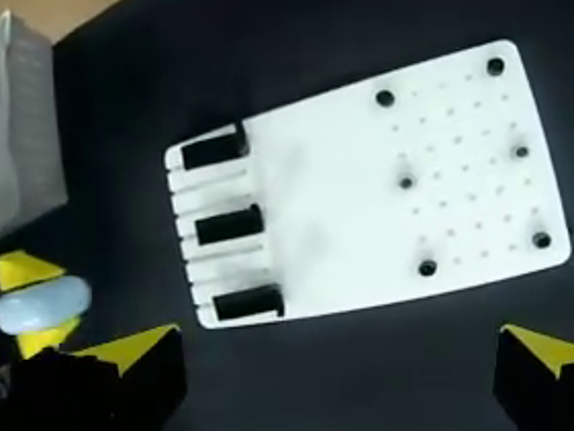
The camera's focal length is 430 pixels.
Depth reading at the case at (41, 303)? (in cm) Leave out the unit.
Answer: 19.1
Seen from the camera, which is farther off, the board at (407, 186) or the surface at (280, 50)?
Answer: surface at (280, 50)
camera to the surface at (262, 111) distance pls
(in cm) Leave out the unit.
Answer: 33.9
